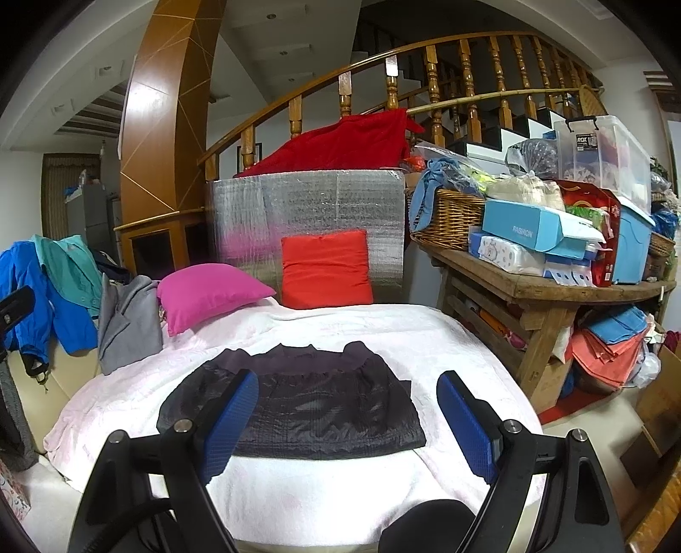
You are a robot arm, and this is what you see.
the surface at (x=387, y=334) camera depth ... 77.4 centimetres.
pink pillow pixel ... (x=209, y=294)
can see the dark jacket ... 1.
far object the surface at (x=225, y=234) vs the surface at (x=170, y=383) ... The surface at (x=225, y=234).
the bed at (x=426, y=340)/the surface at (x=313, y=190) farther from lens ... The surface at (x=313, y=190).
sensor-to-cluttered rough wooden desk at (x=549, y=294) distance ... 50.4 centimetres.
